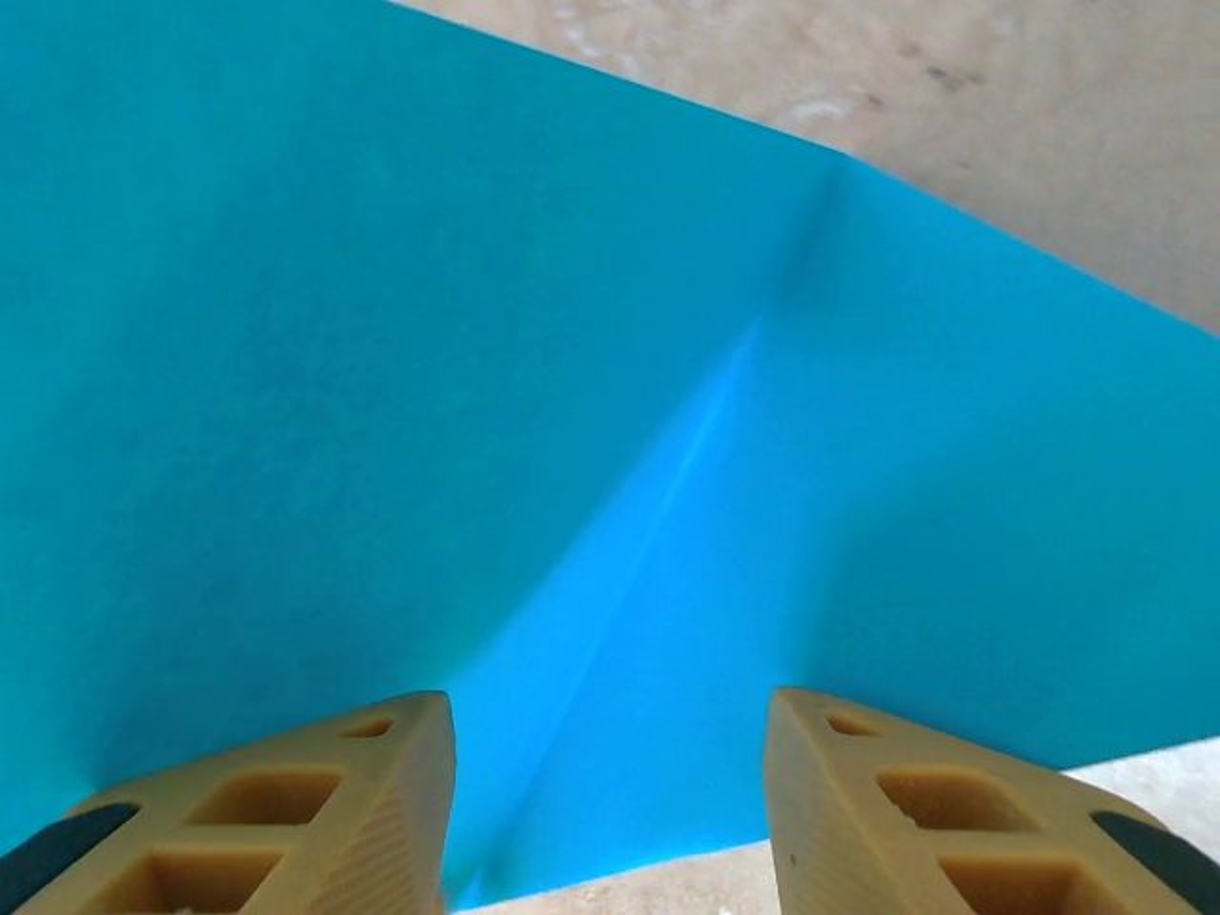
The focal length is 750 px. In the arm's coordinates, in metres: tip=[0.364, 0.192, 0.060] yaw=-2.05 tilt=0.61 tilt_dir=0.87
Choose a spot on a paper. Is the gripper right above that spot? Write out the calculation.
Paper: at (443, 357)
Where the gripper would land: (693, 643)
Error right in the image ~ -0.012 m
Error up in the image ~ 0.047 m
Image right, in the arm's axes = (cos(yaw), sin(yaw)) = (cos(-2.05), sin(-2.05)) = (-0.461, -0.887)
Image up, in the arm's axes = (-sin(yaw), cos(yaw)) = (0.887, -0.461)
Move = error right * image right + error up * image up = -0.012 * (-0.461, -0.887) + 0.047 * (0.887, -0.461) = (0.047, -0.011) m
New position = tip + move = (0.364, 0.192) + (0.047, -0.011) = (0.411, 0.181) m
Distance to move = sqrt(0.047**2 + (-0.011)**2) = 0.048 m
Lined up (within 0.02 m)? 0.048 >= 0.02, so no
